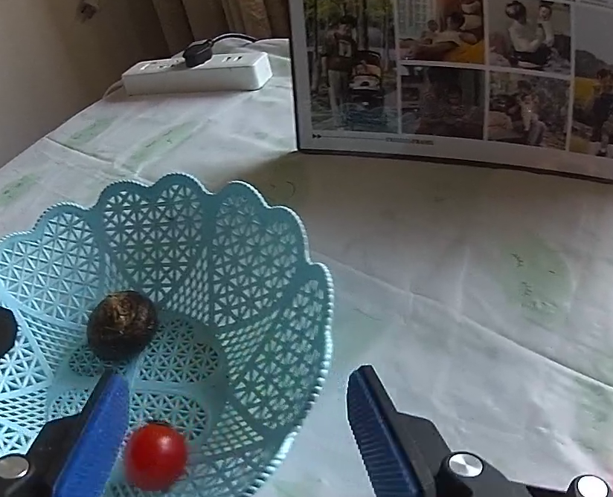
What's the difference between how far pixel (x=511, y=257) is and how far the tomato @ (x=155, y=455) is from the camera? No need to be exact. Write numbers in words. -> Nine centimetres
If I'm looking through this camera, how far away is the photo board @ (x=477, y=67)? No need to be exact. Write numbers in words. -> Twenty-nine centimetres
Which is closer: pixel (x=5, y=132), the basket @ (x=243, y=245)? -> The basket @ (x=243, y=245)
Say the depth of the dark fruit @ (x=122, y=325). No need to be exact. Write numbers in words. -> Twenty-two centimetres
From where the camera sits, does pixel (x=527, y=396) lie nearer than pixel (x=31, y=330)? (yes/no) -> Yes
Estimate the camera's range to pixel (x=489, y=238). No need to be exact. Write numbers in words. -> Twenty-seven centimetres
